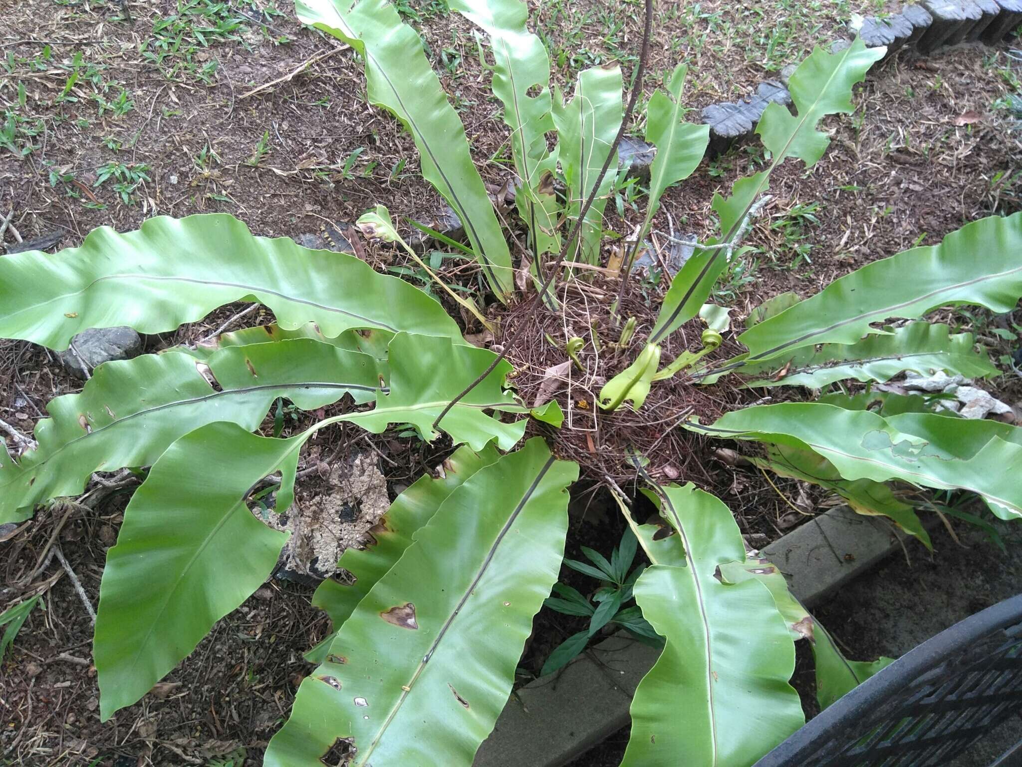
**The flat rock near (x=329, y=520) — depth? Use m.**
~1.15 m.

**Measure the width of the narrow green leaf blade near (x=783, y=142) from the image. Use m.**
~0.10 m.

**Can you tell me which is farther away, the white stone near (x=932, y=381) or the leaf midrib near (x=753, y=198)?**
The white stone.

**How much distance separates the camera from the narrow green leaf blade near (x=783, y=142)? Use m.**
~1.25 m.

